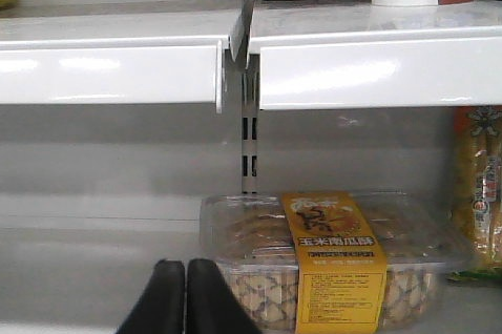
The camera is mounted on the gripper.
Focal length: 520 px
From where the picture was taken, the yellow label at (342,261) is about 44 cm away.
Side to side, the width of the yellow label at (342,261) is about 7 cm.
